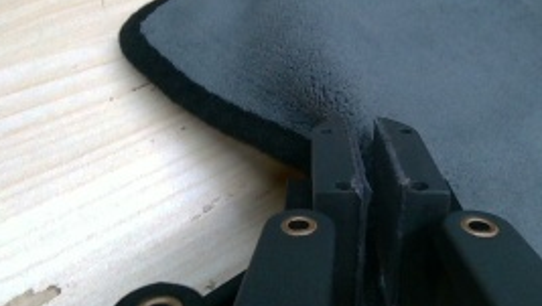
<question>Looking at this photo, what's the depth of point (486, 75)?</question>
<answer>About 18.7 cm</answer>
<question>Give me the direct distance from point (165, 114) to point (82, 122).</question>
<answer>About 2.9 cm</answer>
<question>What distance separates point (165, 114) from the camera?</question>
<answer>About 17.0 cm</answer>
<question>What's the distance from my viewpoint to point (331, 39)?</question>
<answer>About 17.2 cm</answer>
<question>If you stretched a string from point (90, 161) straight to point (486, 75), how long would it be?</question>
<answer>About 16.5 cm</answer>
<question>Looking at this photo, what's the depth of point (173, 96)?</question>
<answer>About 16.9 cm</answer>
